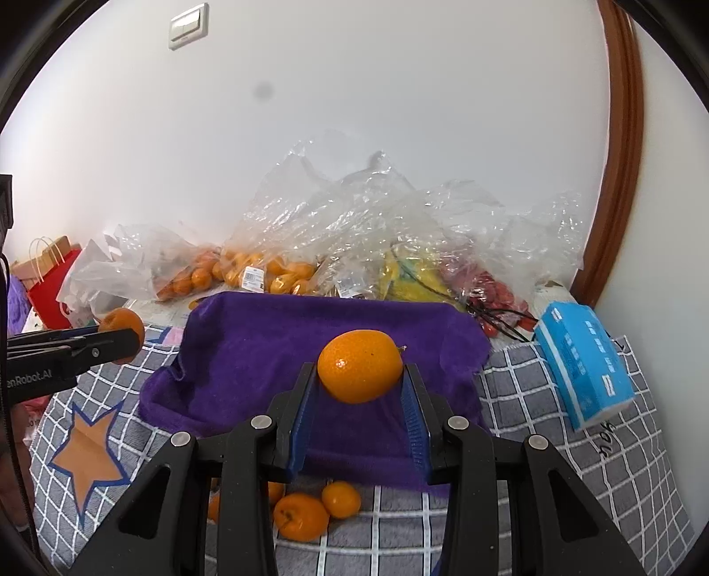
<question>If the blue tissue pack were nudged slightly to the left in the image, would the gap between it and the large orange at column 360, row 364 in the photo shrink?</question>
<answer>Yes.</answer>
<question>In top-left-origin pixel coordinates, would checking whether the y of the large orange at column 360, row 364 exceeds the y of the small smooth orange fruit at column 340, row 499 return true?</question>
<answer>No.</answer>
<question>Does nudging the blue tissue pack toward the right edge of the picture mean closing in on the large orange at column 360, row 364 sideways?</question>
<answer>No.</answer>
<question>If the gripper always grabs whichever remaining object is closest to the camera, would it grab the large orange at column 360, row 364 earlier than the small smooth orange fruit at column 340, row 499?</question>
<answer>Yes.</answer>
